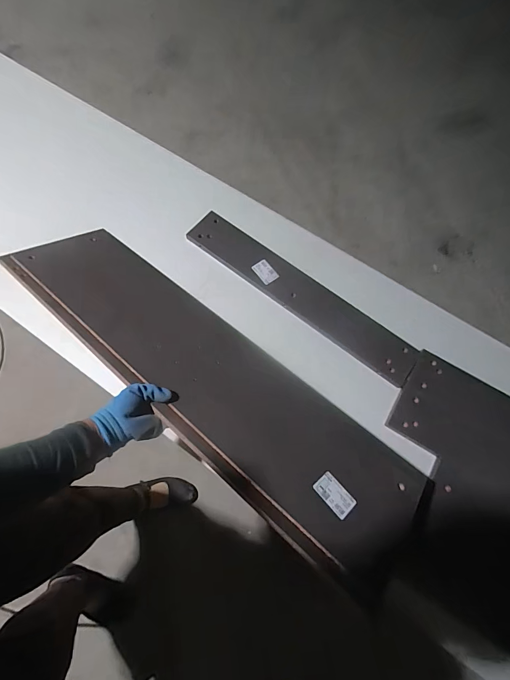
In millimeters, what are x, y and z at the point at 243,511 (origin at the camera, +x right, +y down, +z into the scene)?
(-37, 570, 1110)

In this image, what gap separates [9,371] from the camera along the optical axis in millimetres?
1350

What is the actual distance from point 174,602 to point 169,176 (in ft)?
4.53

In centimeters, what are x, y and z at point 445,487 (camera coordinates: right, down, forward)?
(38.8, 30.0, 67.7)

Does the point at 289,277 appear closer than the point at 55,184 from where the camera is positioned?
Yes

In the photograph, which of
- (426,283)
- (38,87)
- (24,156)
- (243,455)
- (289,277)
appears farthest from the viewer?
(426,283)

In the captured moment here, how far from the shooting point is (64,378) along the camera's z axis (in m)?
1.41

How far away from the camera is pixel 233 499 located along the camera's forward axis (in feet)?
3.67

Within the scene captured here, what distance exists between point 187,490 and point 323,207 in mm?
1362

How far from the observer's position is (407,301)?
0.86m

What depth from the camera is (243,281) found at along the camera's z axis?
0.82m

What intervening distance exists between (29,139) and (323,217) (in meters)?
1.20

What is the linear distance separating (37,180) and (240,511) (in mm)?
1362

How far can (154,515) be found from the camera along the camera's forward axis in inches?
45.39

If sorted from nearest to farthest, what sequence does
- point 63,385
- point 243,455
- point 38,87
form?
1. point 243,455
2. point 38,87
3. point 63,385

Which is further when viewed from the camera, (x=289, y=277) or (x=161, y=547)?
(x=161, y=547)

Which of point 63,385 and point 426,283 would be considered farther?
point 426,283

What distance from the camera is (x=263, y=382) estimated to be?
73.9cm

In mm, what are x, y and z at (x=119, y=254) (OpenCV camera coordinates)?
(-326, -204, 799)

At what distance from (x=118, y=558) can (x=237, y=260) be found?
1.01m

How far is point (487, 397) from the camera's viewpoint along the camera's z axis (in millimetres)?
710

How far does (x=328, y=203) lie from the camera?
1604mm

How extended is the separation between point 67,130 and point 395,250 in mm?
1402
